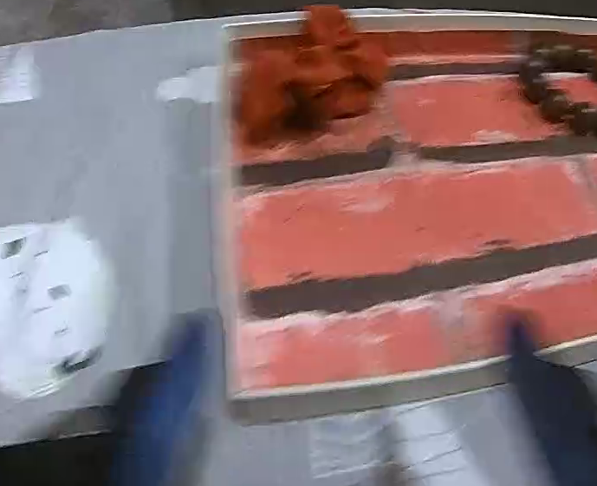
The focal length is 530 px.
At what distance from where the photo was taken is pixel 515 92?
32.8 cm

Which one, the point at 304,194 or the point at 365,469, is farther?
the point at 304,194

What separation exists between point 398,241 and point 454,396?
82 mm

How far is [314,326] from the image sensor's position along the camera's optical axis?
23.4 cm

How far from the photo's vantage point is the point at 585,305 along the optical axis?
0.234 metres

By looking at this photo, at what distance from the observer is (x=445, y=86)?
332 mm

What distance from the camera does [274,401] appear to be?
189 mm

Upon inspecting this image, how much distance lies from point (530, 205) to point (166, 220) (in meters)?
0.193

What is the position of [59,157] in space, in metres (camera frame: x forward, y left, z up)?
(0.294, 0.143, 0.047)

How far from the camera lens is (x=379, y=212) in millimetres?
271

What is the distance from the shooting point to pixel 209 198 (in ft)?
0.904

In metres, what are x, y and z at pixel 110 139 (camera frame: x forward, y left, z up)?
(0.302, 0.113, 0.059)

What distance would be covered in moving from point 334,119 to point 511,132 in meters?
0.110

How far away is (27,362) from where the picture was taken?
220mm

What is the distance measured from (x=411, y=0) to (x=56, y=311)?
5.194ft

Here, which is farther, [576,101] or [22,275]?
[576,101]

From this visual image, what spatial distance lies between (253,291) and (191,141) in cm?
10.5

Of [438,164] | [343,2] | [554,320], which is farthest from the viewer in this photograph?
[343,2]

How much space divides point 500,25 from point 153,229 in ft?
0.887

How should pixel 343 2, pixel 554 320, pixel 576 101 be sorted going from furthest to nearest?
1. pixel 343 2
2. pixel 576 101
3. pixel 554 320

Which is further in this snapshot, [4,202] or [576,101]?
[576,101]

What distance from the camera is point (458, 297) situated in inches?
9.47

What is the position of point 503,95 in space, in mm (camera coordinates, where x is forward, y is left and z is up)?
(326, -135, 96)
